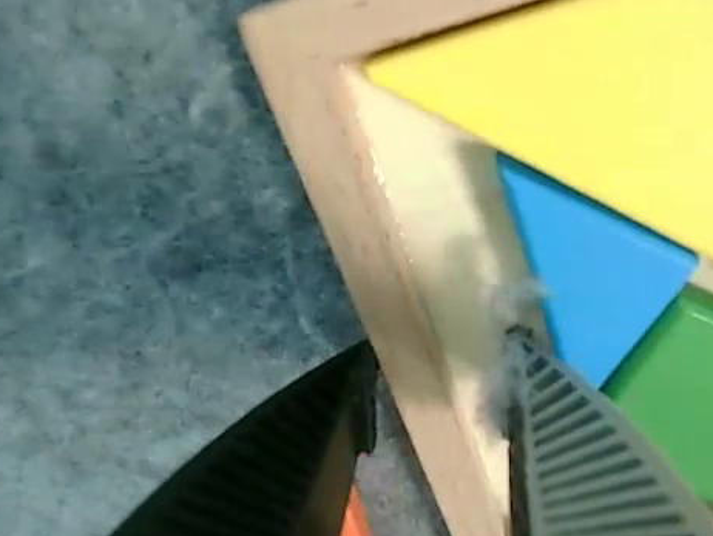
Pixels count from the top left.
Could you tell me how far apart point (647, 155) and the small blue triangle at (590, 266) really are in cm?

Roughly 1.9cm in a straight line.

Could you tell me how far apart the square wooden tray at (307, 65) and point (13, 33) really are in cm?

Roughly 4.6cm in a straight line.

Could you tell me how far apart point (101, 255) and point (707, 332) really are in cm?

Roughly 10.1cm in a straight line.

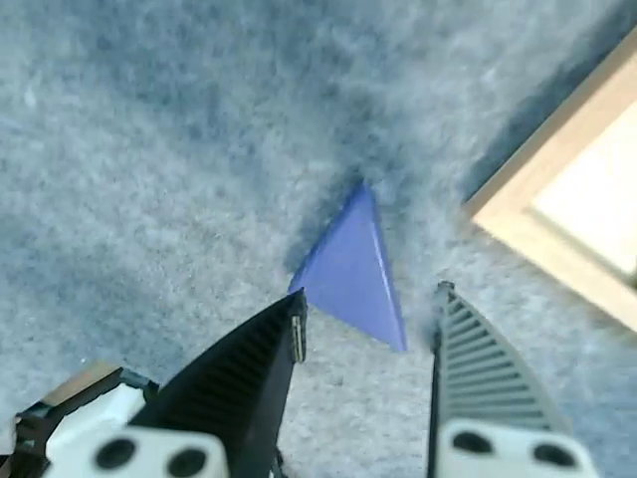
Could you tell me how far apart the blue triangle at (348, 263) and point (244, 109) really are in cm?

Roughly 5.5cm in a straight line.

Could you tell me how far apart point (576, 195) and point (516, 217) really are in cm?

Roughly 1.8cm in a straight line.

Could you tell me how far apart point (150, 130) and point (124, 107) really are in cm?

Roughly 0.9cm in a straight line.

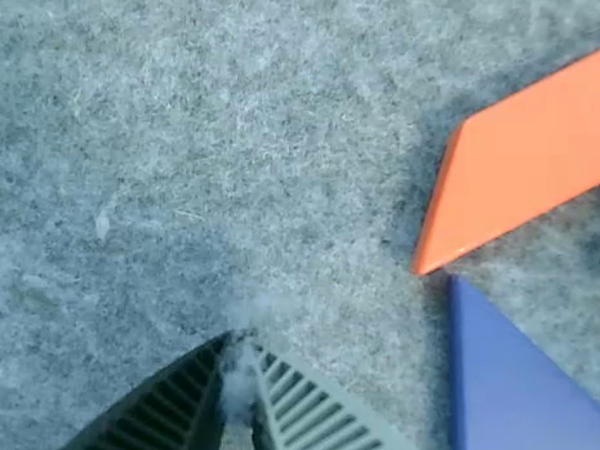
Could you tell me how far apart the orange parallelogram at (542, 143) and the dark blue triangle at (529, 426) really are in cm?

Roughly 5.8cm in a straight line.

Could you tell me how far apart point (199, 14) and point (385, 298) really are in cm?

Roughly 7.9cm in a straight line.

Could you tell me how far apart point (266, 280) and point (214, 134) really are in cm?

Roughly 3.6cm in a straight line.

